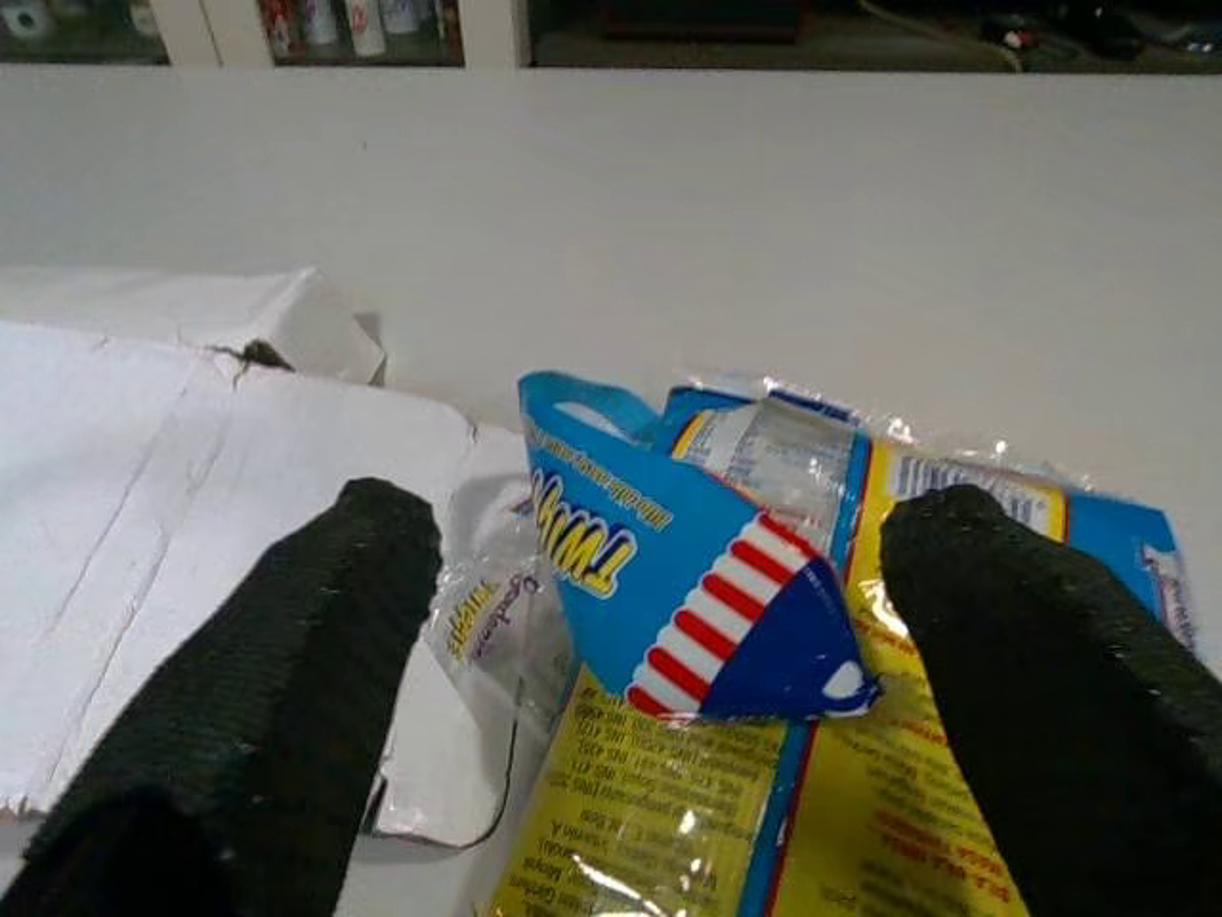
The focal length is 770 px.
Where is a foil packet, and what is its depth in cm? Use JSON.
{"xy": [766, 631], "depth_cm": 11.6}
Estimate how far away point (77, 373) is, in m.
0.19
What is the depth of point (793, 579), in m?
0.12
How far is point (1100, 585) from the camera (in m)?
0.07
